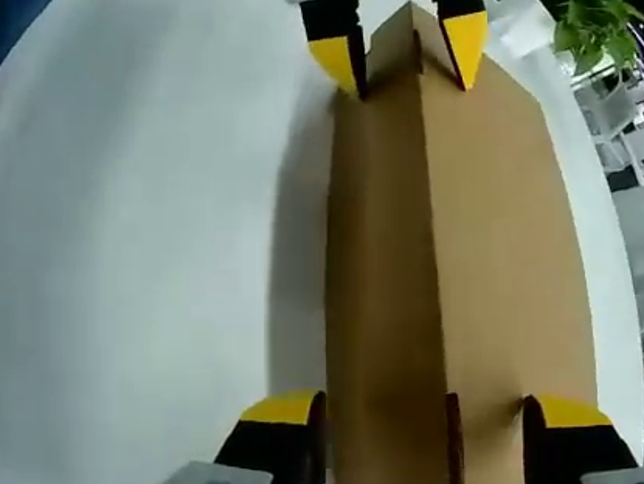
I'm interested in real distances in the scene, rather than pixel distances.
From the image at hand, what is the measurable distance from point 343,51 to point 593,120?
2696 millimetres

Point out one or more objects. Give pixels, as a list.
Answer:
- white table (124, 261)

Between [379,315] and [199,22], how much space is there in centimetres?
24.4

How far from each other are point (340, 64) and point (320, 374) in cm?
16.6

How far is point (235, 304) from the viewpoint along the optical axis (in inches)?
6.45

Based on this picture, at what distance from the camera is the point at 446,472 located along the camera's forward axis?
7.9 centimetres

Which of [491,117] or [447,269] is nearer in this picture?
[447,269]

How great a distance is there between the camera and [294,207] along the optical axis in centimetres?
19.7

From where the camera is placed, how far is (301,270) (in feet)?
0.615

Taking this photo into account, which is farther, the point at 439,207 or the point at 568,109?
the point at 568,109

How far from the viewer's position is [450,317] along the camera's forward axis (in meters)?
0.099

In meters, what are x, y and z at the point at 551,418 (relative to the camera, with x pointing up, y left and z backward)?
(-0.053, -0.064, -0.068)

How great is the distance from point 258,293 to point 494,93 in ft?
0.597

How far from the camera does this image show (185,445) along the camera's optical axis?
128 millimetres

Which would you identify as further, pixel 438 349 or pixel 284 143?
pixel 284 143

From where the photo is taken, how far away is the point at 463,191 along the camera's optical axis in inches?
4.75

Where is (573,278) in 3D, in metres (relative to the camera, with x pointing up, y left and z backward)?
(-0.021, -0.145, -0.149)

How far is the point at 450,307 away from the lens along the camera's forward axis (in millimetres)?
101
